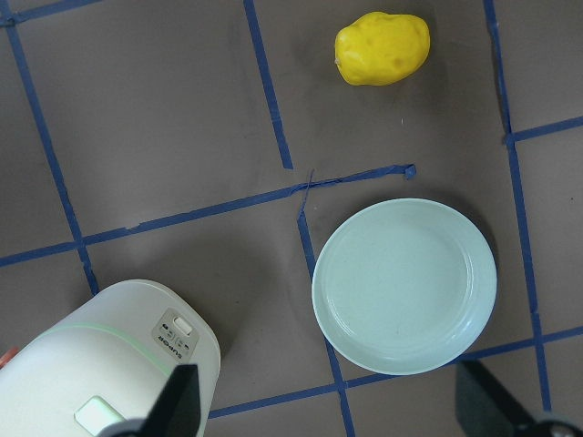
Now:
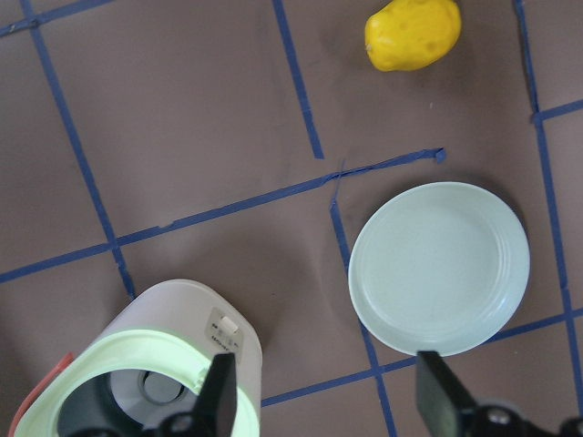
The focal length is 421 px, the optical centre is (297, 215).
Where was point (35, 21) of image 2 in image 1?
[12, 20]
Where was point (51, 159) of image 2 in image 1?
[22, 156]
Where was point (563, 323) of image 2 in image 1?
[532, 348]
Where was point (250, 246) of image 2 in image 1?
[215, 252]
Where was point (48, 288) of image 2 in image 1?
[13, 283]
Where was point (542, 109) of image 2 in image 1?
[515, 131]
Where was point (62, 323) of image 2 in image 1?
[25, 319]
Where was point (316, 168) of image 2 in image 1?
[285, 178]
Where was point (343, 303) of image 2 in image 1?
[307, 315]
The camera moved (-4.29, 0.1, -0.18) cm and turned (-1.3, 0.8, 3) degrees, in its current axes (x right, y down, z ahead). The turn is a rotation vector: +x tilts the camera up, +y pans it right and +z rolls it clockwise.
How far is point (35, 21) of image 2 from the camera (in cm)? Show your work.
In image 1: (12, 20)
Lens distortion: small
Without the rotation = (12, 20) rotated by (1.3, -0.8, -3) degrees = (-10, 22)
Parallax in x = -10 - 35 = -45 px
Pixels from centre = -10 - 297 = -307 px
Depth = (focal length × move right - pixels from centre × move ahead) / parallax = (421 × (-4.29) - (-307) × (-0.18)) / (-45) = (-1806.09 - 55.26) / (-45) = -1861.35 / (-45) = 41.4 cm
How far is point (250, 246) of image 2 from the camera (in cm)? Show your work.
In image 1: (215, 252)
Lens distortion: small
Without the rotation = (215, 252) rotated by (1.3, -0.8, -3) degrees = (211, 247)
Parallax in x = 211 - 250 = -39 px
Pixels from centre = 211 - 297 = -86 px
Depth = (focal length × move right - pixels from centre × move ahead) / parallax = (421 × (-4.29) - (-86) × (-0.18)) / (-39) = (-1806.09 - 15.48) / (-39) = -1821.57 / (-39) = 46.7 cm
